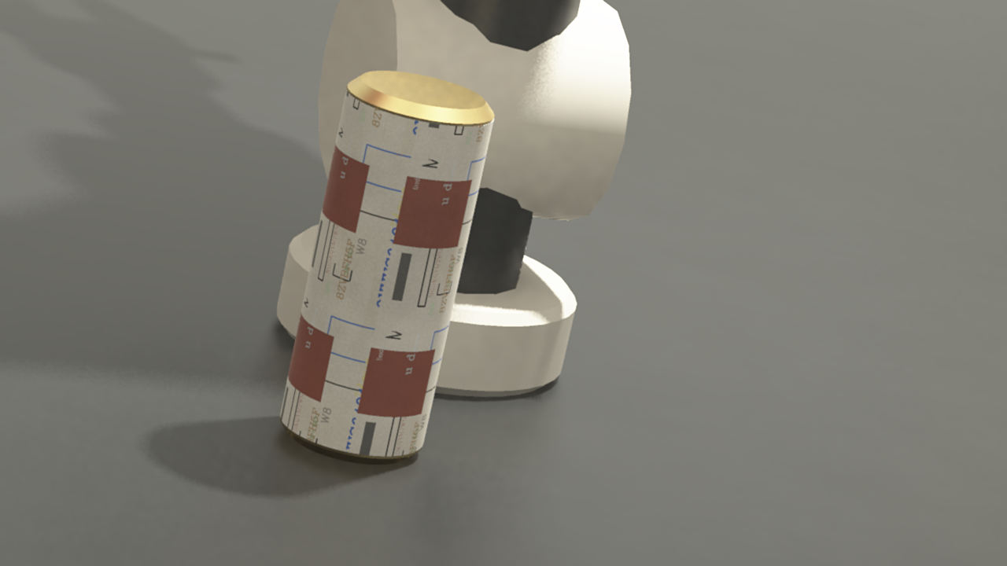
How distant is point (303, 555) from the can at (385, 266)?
0.12 m
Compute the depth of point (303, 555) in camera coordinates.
1.07 m
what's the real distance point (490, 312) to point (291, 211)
0.23 m
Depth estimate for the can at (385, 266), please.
1.14 m
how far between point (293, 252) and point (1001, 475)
0.30 m
